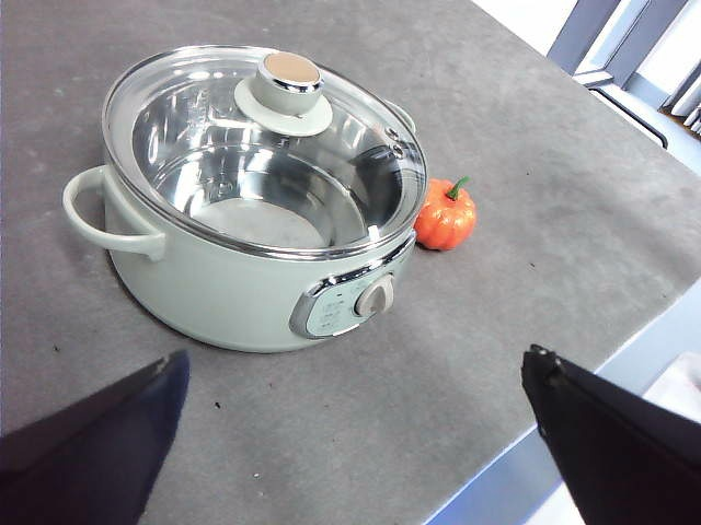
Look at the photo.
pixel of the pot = x=219, y=273
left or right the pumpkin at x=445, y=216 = right
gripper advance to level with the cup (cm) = not in the image
